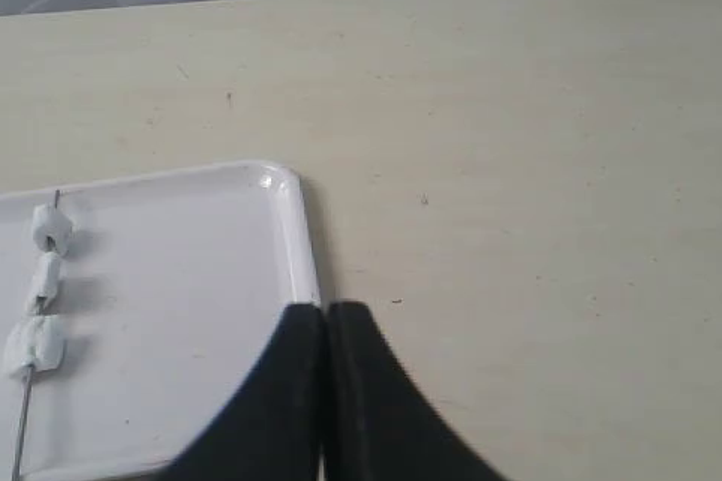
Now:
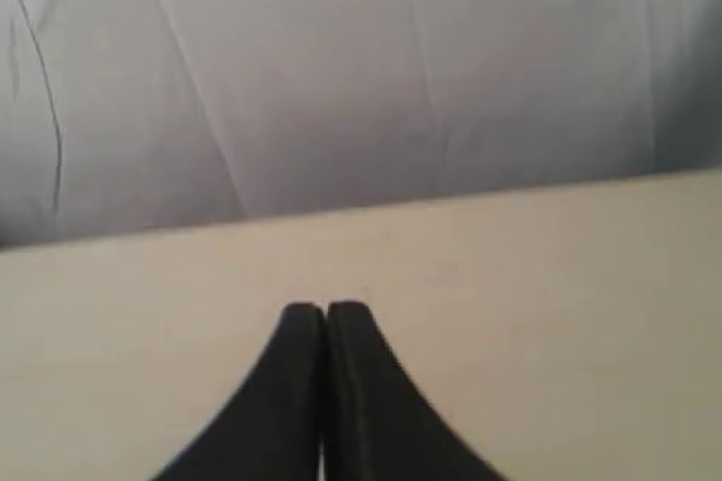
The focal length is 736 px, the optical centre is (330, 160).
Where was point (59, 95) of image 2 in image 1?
out of view
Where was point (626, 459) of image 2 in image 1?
[495, 152]
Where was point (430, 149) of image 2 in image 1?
out of view
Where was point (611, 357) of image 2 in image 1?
[490, 85]
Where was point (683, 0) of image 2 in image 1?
out of view
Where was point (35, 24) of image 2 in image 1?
out of view
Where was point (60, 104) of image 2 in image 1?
out of view
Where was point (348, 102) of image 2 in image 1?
out of view
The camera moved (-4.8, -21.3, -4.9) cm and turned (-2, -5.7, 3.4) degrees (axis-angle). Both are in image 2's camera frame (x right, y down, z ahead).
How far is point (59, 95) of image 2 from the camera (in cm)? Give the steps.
Same point in image 1: out of view, so can't triangulate
Depth by eye ≈ 78.0 cm
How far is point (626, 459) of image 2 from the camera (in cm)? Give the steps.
Same point in image 1: (495, 152)
Lens distortion: small
Without the rotation = (495, 152) rotated by (2, 5.7, -3.4) degrees = (573, 113)
Shift in y = 113 - 459 = -346 px
Pixels from centre = 113 - 160 = -47 px
Depth = (focal length * move down - pixels from centre * move ahead) / shift = (736 * (-21.3) - (-47) * (-4.9)) / (-346) = (-15676.8 - 230.3) / (-346) = -15907.1 / (-346) = 46.0 cm
